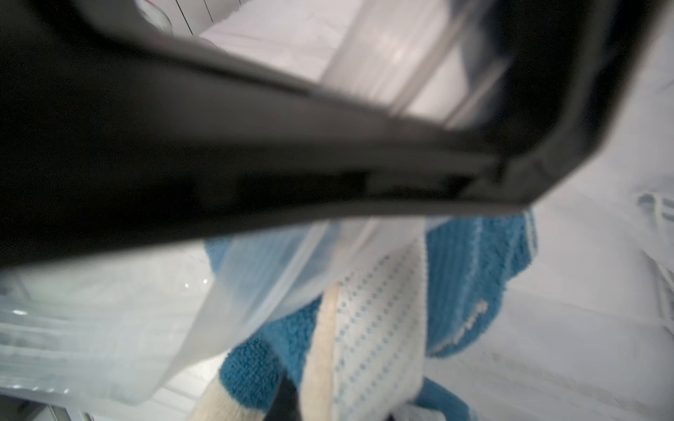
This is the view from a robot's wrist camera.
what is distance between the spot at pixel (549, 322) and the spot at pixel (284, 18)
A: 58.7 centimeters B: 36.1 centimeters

A

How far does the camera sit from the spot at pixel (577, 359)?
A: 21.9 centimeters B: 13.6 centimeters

A

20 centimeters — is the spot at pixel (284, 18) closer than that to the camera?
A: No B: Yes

A

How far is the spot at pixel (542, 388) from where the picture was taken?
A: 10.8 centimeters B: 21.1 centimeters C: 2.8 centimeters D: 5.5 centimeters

B

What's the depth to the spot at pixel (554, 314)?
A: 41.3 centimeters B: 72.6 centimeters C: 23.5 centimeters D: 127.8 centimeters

C

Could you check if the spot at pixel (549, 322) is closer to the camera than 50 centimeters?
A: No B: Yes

B

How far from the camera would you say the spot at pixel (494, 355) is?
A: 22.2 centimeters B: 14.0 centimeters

A

